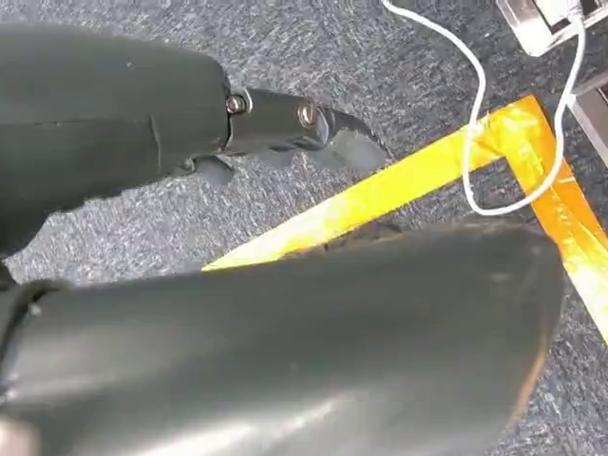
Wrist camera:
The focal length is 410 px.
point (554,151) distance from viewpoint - 228 mm.
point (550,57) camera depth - 221 mm.
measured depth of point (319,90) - 261 mm.
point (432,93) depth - 241 mm.
